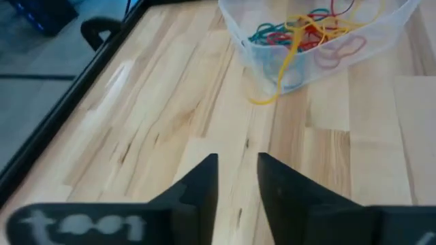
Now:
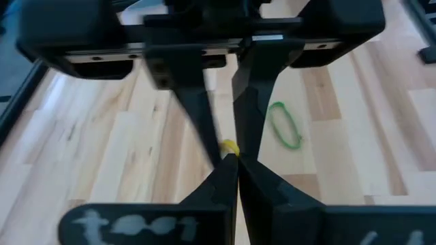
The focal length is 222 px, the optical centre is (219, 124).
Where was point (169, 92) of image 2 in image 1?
[269, 120]
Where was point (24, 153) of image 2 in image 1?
[66, 167]
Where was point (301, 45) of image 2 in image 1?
moved
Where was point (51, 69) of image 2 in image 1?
[115, 59]
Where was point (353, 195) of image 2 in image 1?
out of view
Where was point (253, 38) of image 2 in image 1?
out of view
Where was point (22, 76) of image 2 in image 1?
[81, 65]
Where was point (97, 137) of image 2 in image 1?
[159, 169]
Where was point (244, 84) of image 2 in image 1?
moved
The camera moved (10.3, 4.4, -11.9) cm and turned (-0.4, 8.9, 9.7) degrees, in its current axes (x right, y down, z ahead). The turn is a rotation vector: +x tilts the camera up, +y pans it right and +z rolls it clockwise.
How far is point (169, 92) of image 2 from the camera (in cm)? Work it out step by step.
Same point in image 1: (269, 120)
Lens distortion: small
Without the rotation = (269, 120) rotated by (0.4, -8.9, -9.7) degrees = (232, 113)
Disparity in x = 232 - 169 = 63 px
Pixels from centre = 232 - 219 = 13 px
Depth = (focal length * move right - pixels from centre * move ahead) / disparity = (222 * 10.3 - 13 * (-11.9)) / 63 = (2286.6 - (-154.7)) / 63 = 2441.3 / 63 = 38.8 cm
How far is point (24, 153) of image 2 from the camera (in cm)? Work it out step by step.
Same point in image 1: (66, 167)
Lens distortion: small
Without the rotation = (66, 167) rotated by (0.4, -8.9, -9.7) degrees = (20, 202)
Disparity in y = 202 - 153 = 49 px
Pixels from centre = 202 - 124 = 78 px
Depth = (focal length * move down - pixels from centre * move ahead) / disparity = (222 * 4.4 - 78 * (-11.9)) / 49 = (976.8 - (-928.2)) / 49 = 1905 / 49 = 38.9 cm
